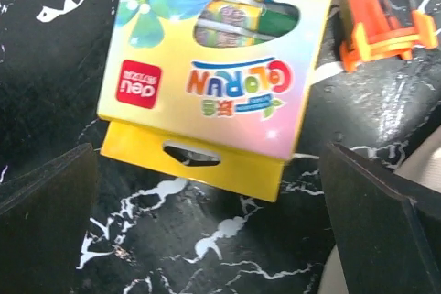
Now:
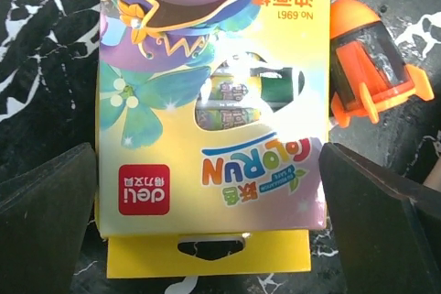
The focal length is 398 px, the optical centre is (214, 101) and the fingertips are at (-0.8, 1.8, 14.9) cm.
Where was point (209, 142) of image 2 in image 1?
[200, 56]
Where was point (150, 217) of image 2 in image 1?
[139, 108]
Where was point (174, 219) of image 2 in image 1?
[157, 115]
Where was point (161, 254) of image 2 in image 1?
[147, 144]
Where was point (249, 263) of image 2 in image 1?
[225, 180]
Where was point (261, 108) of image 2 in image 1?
[254, 36]
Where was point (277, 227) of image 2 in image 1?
[246, 148]
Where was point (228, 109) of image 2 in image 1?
[225, 32]
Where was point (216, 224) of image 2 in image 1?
[191, 129]
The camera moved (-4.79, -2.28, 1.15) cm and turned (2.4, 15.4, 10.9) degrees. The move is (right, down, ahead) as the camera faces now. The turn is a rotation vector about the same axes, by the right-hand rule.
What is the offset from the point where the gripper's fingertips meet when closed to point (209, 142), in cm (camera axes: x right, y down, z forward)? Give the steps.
Same point in image 1: (200, 56)
Lens distortion: small
Corrected for the turn = (200, 56) rotated by (-2.4, -15.4, -10.9) degrees = (83, 85)
Parallax in x = 83 - 209 = -126 px
Pixels from centre = 83 - 214 = -131 px
Depth = (focal length * move right - pixels from centre * move ahead) / parallax = (398 * (-4.79) - (-131) * 1.15) / (-126) = (-1906.42 - (-150.65)) / (-126) = -1755.77 / (-126) = 13.9 cm
Right of the camera = (x - centre x) * depth / focal length = (209 - 214) * 13.9 / 398 = -0.2 cm
Down from the camera = (y - centre y) * depth / focal length = (142 - 101) * 13.9 / 398 = 1.4 cm
Offset = (right, down, depth) - fingertips = (-0.2, 1.4, 13.9) - (-0.8, 1.8, 14.9) = (0.6, -0.4, -1.0) cm
Would the fingertips close on that exact spot? yes
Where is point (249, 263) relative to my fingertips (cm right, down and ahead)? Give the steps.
Same point in image 1: (225, 180)
Lens distortion: small
Corrected for the turn = (225, 180) rotated by (-2.4, -15.4, -10.9) degrees = (134, 206)
Parallax in x = 134 - 249 = -115 px
Pixels from centre = 134 - 214 = -80 px
Depth = (focal length * move right - pixels from centre * move ahead) / parallax = (398 * (-4.79) - (-80) * 1.15) / (-115) = (-1906.42 - (-92)) / (-115) = -1814.42 / (-115) = 15.8 cm
Right of the camera = (x - centre x) * depth / focal length = (249 - 214) * 15.8 / 398 = 1.4 cm
Down from the camera = (y - centre y) * depth / focal length = (263 - 101) * 15.8 / 398 = 6.4 cm
Offset = (right, down, depth) - fingertips = (1.4, 6.4, 15.8) - (-0.8, 1.8, 14.9) = (2.2, 4.6, 0.9) cm
Would the fingertips close on that exact spot? no
